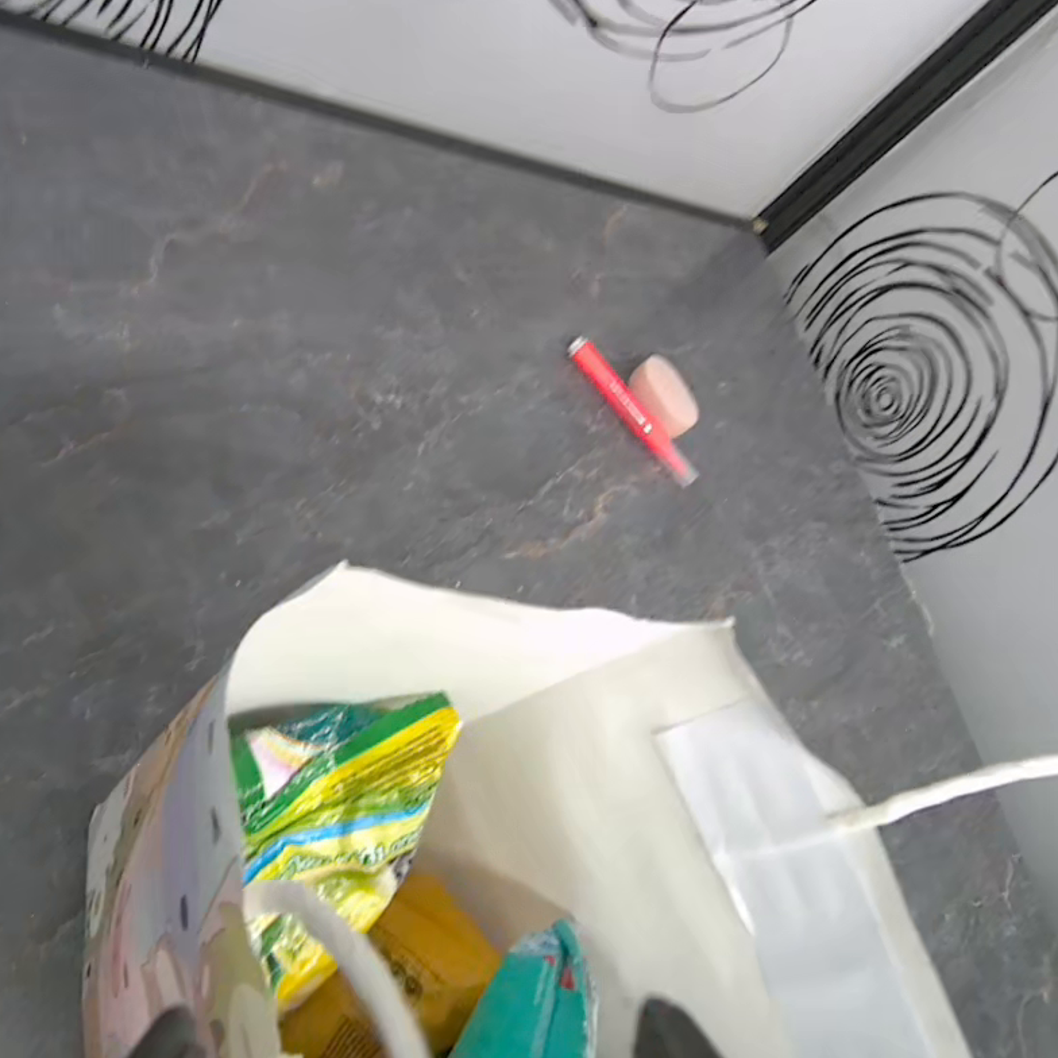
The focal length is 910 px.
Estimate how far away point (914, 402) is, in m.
0.85
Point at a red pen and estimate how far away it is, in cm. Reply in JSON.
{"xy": [583, 352], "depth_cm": 67.7}
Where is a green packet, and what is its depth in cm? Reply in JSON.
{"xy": [340, 768], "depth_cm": 29.6}
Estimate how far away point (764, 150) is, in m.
0.87
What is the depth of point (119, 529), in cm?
44.7
